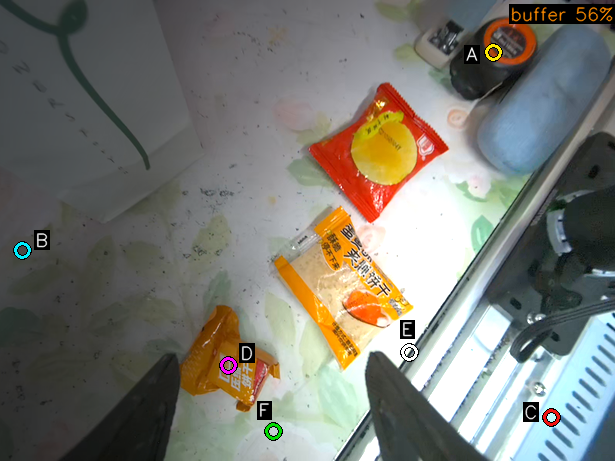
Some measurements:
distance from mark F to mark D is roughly 6.4 centimeters
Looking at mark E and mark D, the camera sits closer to mark D.
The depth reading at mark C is 23.9 centimeters.
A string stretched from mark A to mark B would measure 46.2 centimeters.
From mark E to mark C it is 11.4 centimeters.
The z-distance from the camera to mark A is 25.7 centimeters.
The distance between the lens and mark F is 20.9 centimeters.
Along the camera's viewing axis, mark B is 20.2 centimeters out.
